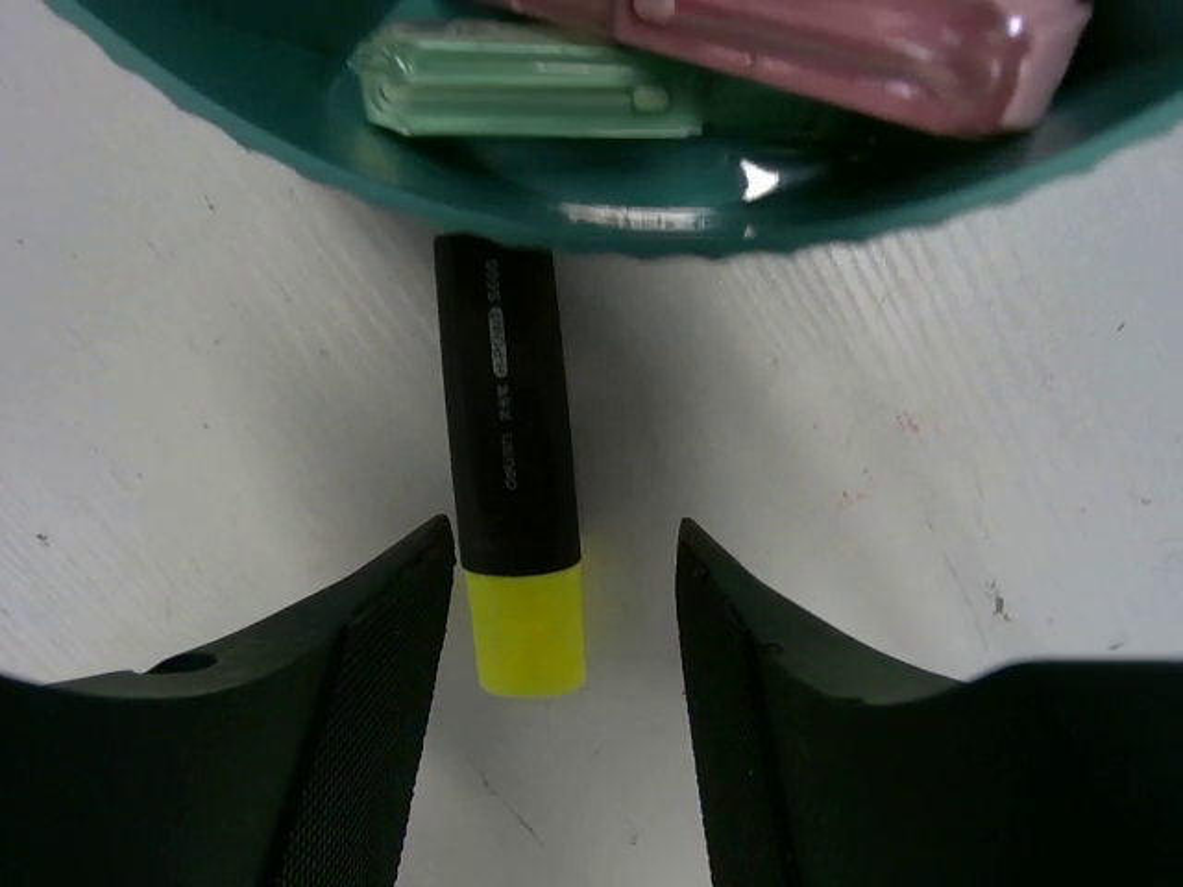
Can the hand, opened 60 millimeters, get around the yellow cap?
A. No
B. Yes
B. Yes
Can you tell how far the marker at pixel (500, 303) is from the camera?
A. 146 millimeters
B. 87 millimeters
A. 146 millimeters
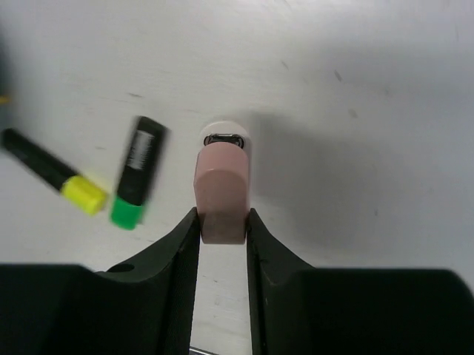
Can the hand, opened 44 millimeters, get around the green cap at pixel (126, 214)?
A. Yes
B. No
A. Yes
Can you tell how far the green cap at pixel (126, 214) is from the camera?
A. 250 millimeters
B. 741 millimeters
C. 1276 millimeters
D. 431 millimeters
A. 250 millimeters
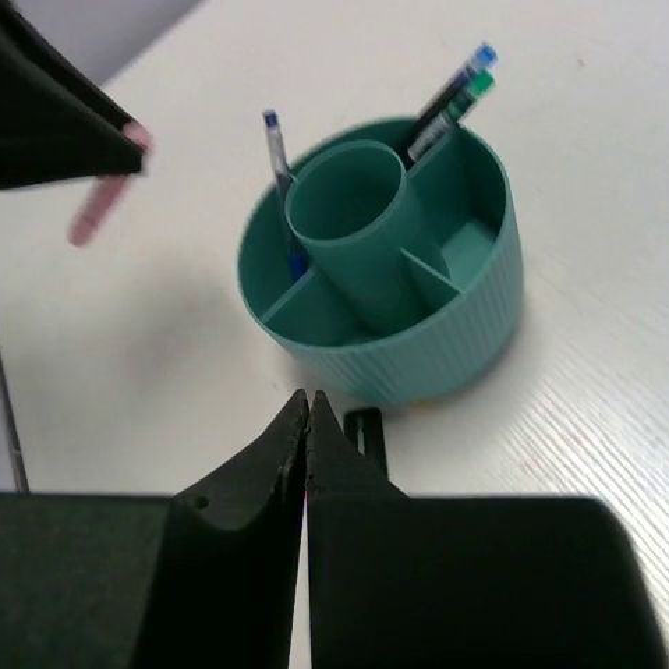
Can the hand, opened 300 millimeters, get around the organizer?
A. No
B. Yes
B. Yes
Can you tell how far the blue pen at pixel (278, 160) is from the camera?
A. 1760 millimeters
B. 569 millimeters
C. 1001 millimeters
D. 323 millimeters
D. 323 millimeters
